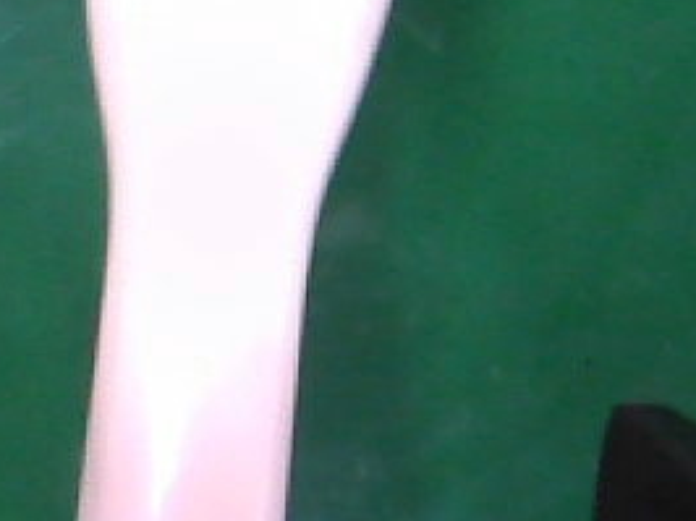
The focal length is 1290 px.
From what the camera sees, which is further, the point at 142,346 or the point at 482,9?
the point at 482,9

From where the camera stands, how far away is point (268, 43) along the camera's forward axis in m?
0.142

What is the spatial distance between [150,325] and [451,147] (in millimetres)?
82

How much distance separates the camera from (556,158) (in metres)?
0.215

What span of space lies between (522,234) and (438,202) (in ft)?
0.049

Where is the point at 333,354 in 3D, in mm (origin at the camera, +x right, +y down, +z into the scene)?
(-2, 16, 219)

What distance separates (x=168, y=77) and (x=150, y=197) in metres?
0.014

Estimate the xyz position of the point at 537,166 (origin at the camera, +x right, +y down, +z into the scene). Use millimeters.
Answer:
(30, -15, 215)

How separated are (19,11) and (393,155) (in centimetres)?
6.4

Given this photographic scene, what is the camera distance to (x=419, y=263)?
0.711 ft

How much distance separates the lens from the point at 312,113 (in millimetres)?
145

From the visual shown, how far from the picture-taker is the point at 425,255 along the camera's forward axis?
0.216 meters

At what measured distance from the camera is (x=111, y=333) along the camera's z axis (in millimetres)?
148

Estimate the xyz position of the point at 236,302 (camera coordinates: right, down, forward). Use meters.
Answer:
(-0.012, 0.005, 0.145)

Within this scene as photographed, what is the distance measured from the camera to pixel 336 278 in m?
0.215

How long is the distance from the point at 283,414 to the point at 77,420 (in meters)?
0.077

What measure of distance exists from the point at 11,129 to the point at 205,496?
0.081 m

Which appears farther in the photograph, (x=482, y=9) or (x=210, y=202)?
(x=482, y=9)

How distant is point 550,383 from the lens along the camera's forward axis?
226 millimetres

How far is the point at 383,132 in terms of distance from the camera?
0.688 feet
